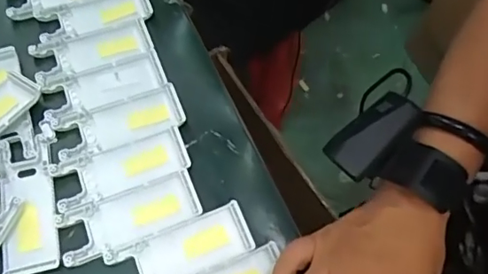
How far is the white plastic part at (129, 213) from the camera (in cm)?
38.9
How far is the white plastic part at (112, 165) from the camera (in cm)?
40.5
